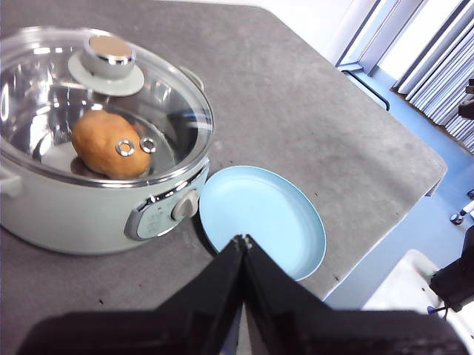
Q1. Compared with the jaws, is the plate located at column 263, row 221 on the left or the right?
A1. right

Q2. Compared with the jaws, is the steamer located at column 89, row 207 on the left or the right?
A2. left

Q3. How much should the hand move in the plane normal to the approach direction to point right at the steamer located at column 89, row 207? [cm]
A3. 13.6 cm to the left, 5.8 cm down

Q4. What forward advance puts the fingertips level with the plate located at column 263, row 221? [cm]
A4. 33.4 cm

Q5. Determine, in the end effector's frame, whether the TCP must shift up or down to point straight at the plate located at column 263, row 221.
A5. down

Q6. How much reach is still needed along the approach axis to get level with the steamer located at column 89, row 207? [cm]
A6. 15.7 cm

